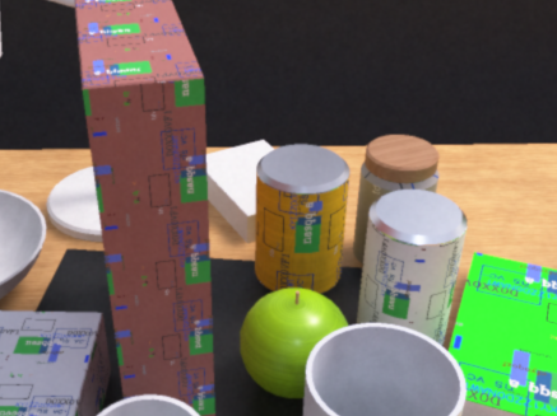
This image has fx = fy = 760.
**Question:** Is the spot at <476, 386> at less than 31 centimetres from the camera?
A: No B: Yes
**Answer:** A: No

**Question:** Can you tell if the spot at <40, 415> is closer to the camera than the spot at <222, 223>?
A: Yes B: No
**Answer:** A: Yes

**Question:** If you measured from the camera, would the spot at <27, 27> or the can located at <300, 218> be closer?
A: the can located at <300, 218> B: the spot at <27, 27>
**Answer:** A: the can located at <300, 218>

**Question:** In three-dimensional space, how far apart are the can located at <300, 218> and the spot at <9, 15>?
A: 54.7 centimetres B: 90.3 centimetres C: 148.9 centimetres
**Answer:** A: 54.7 centimetres

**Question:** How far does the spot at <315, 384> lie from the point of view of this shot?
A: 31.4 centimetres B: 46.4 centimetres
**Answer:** B: 46.4 centimetres

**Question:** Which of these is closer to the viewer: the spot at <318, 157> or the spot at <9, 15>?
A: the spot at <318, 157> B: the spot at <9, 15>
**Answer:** A: the spot at <318, 157>

